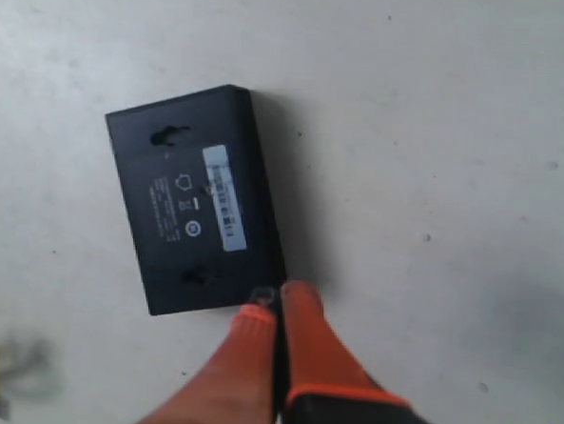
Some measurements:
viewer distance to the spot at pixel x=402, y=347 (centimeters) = 19.2
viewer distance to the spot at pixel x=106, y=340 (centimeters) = 22.6
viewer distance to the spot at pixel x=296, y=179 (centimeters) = 19.0
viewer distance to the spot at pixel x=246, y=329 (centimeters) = 9.3
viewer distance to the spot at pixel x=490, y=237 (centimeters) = 17.7
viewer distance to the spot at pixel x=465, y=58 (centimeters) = 17.0
